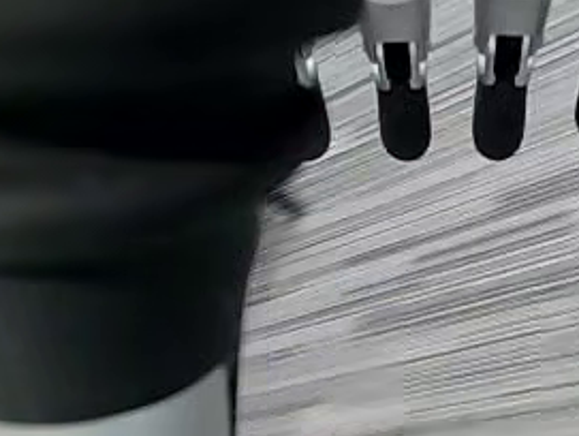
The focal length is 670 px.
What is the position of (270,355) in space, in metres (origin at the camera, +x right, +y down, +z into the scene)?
(-0.023, 0.175, 0.840)

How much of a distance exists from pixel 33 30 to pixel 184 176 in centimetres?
1.3

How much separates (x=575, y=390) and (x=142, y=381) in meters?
0.604

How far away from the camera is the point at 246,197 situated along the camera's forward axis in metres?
0.062

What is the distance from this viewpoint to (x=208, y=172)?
0.171ft

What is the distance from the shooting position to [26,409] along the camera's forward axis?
0.053 metres

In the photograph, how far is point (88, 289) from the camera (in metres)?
0.049

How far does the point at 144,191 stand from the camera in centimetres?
4.9

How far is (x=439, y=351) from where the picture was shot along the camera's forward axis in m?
0.683

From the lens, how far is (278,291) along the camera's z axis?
33.89 inches

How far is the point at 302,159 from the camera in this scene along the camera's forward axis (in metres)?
0.075

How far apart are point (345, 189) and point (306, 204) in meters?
0.062

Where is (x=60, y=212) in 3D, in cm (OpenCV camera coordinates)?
(-1.5, 0.0, 4.7)

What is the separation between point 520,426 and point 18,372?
2.050 ft

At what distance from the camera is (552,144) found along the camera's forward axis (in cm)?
66.3

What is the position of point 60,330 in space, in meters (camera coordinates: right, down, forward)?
(-0.016, 0.008, 0.050)

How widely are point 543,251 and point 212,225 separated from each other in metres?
0.637
